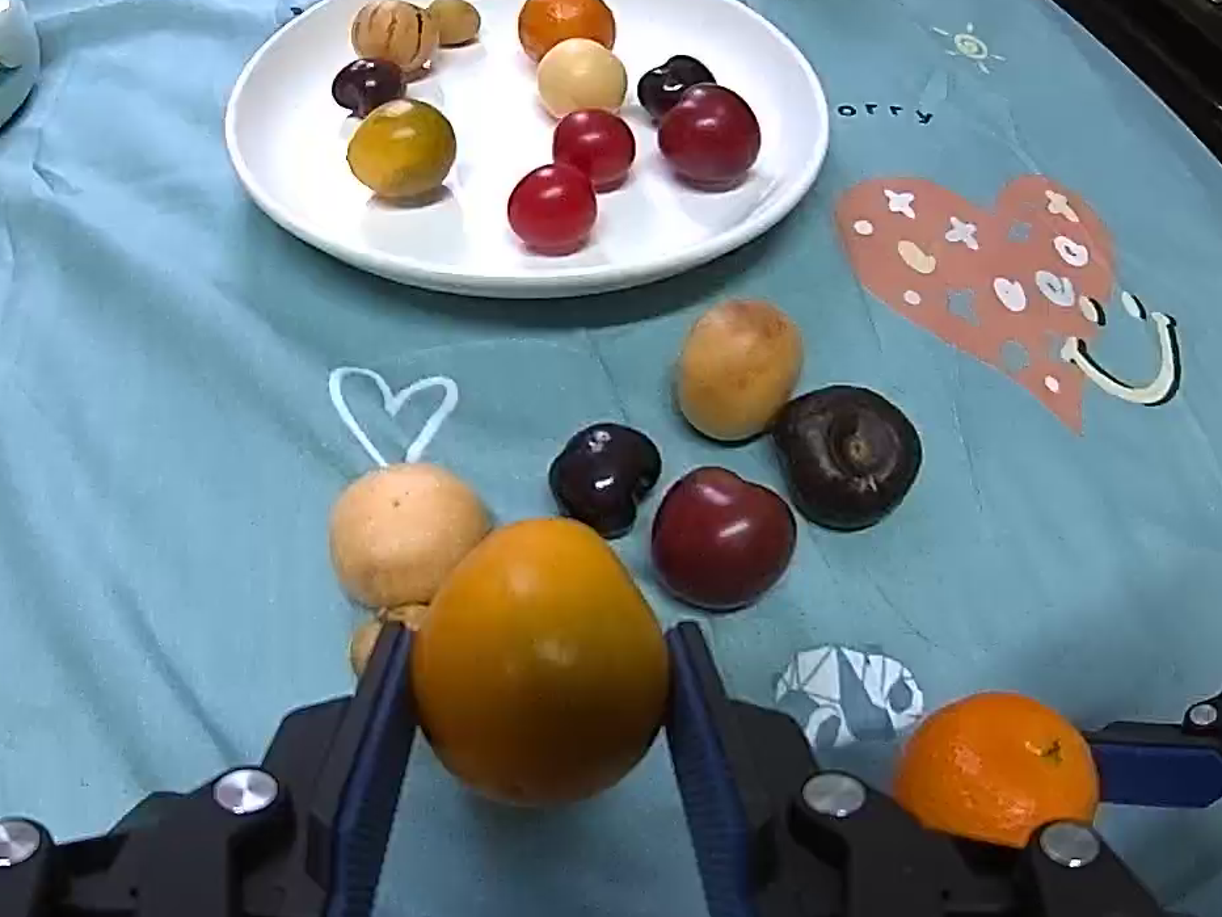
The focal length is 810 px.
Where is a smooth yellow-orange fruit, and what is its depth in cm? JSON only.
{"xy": [539, 653], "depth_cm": 10.2}
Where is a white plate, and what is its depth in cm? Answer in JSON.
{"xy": [285, 131], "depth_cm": 32.1}
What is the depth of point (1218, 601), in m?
0.22
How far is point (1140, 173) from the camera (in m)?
0.33
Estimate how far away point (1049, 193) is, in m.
0.32
